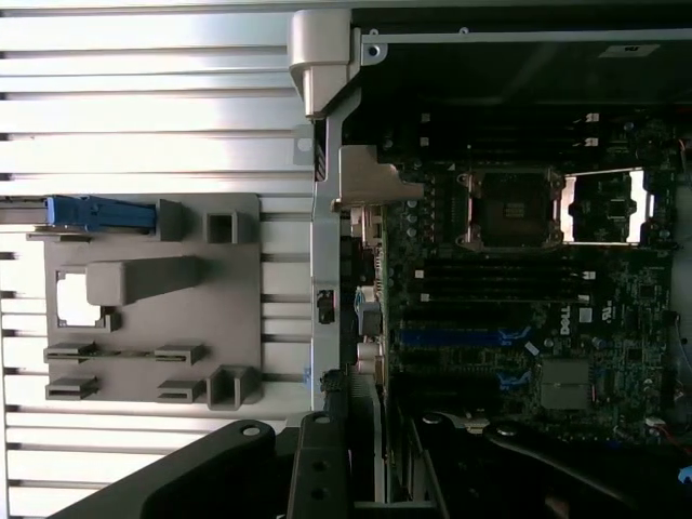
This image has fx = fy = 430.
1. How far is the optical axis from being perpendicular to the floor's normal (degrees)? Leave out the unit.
86
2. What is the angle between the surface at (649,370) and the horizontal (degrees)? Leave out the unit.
1
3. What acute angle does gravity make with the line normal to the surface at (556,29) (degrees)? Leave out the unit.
8
